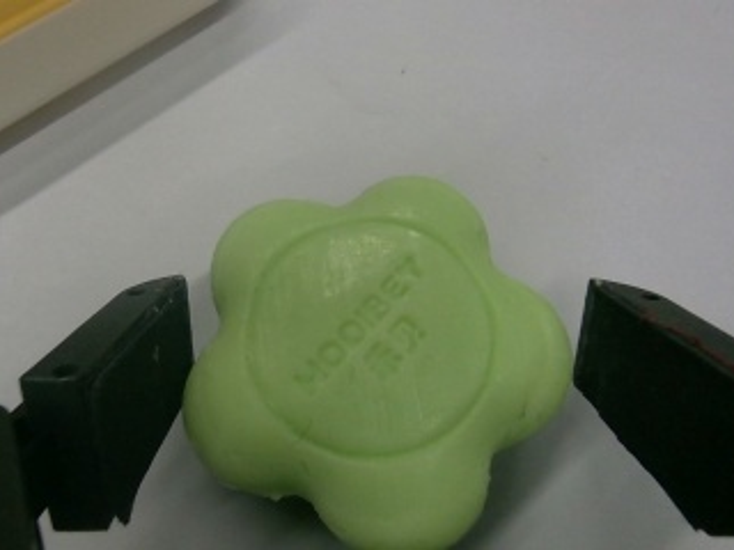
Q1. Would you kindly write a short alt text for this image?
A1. A green flower-shaped piece rests between the dark jaws of a gripper.

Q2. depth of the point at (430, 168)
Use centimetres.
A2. 16.1

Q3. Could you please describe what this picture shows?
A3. A light green, flower-shaped object with embossed lettering sits on a pale surface between two dark gripper fingers, with part of a light-coloured, yellow-topped item in the upper left corner.

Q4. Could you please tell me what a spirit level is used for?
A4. A spirit level is used to check whether a surface is perfectly horizontal or vertical.

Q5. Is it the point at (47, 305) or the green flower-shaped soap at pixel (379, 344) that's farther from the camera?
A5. point at (47, 305)

